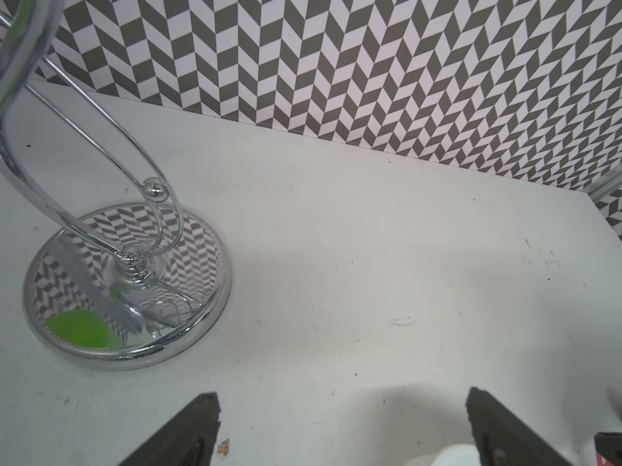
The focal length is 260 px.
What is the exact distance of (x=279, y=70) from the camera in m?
0.371

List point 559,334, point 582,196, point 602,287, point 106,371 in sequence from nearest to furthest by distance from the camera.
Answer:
point 106,371 < point 559,334 < point 602,287 < point 582,196

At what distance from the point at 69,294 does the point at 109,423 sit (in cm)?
10.0

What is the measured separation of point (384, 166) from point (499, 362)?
0.320 metres

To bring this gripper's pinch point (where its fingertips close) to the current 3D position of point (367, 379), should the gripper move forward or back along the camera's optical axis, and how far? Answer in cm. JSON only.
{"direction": "forward", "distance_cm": 16.2}

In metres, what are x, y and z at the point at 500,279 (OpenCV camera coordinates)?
(0.288, 0.066, 0.376)

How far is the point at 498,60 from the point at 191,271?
1.605 feet

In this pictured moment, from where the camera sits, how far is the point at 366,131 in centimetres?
45.0

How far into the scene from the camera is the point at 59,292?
22.1 centimetres

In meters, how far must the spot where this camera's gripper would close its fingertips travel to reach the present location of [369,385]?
0.188

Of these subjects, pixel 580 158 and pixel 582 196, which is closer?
pixel 580 158

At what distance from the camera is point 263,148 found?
1.320ft

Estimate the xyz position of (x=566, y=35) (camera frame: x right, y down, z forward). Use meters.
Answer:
(0.358, -0.261, 0.358)

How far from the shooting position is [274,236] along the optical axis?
0.319 metres

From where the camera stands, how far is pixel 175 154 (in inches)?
13.94

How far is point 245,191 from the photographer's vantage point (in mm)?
347

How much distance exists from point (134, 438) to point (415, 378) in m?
0.252

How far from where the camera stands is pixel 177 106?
0.399m

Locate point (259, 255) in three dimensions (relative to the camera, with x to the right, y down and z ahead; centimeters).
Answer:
(-5.7, 2.6, 30.0)

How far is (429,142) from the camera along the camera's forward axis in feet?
1.565

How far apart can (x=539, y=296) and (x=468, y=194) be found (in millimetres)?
196

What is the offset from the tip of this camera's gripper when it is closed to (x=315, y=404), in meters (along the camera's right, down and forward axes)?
(-0.003, 0.091, 0.139)

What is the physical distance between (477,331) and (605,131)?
50.9 cm

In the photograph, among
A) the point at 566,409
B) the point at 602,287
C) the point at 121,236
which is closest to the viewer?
the point at 121,236

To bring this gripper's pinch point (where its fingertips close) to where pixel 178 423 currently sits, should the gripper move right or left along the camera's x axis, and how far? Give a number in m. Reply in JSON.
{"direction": "left", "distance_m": 0.044}

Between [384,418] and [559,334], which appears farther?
[559,334]

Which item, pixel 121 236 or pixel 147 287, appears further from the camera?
pixel 121 236
